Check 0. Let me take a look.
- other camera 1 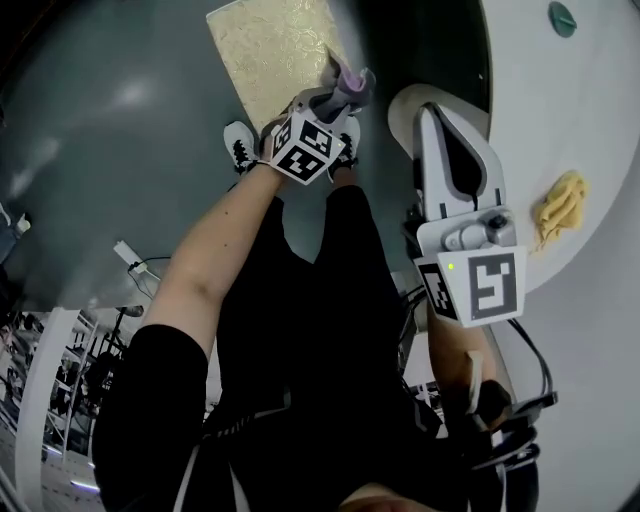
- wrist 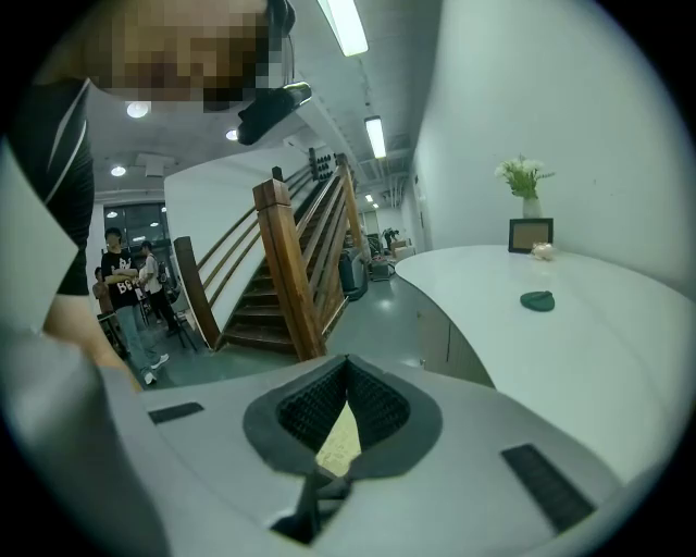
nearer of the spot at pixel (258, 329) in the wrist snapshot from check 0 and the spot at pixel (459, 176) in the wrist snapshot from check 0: The spot at pixel (459, 176) in the wrist snapshot from check 0.
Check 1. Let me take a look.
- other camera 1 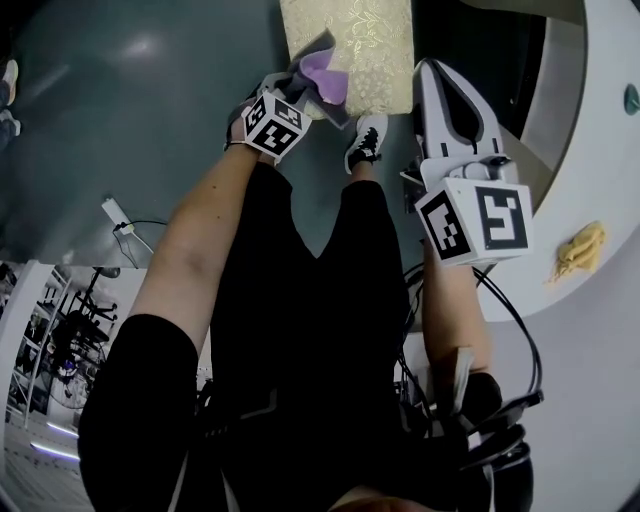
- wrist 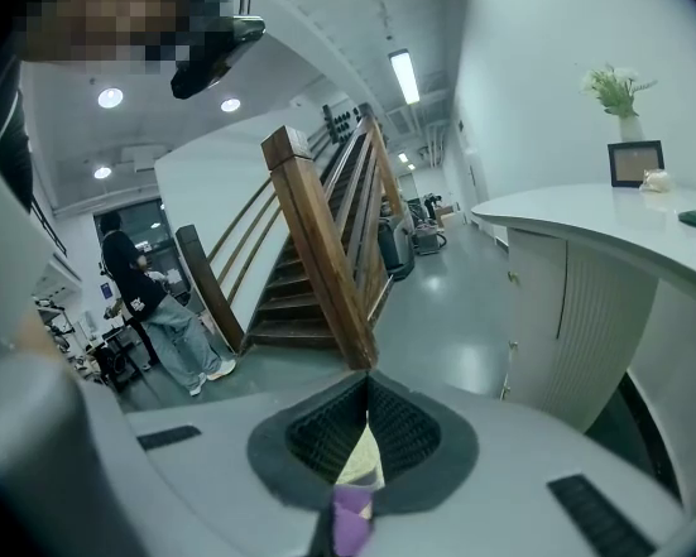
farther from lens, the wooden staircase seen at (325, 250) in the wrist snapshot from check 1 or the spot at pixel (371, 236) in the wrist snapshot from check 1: The spot at pixel (371, 236) in the wrist snapshot from check 1.
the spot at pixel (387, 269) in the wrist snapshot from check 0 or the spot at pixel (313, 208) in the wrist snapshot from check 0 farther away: The spot at pixel (387, 269) in the wrist snapshot from check 0.
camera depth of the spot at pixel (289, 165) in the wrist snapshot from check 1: 72 cm.
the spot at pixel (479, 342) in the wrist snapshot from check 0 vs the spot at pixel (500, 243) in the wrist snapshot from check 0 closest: The spot at pixel (479, 342) in the wrist snapshot from check 0.
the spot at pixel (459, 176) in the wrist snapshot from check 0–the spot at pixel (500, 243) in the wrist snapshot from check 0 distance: 71 cm.
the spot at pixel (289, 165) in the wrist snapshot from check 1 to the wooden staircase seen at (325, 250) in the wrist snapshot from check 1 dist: 39 cm.
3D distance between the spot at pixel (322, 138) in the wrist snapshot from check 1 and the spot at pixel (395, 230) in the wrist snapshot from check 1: 316 cm.
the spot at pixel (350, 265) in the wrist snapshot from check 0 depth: 213 cm.
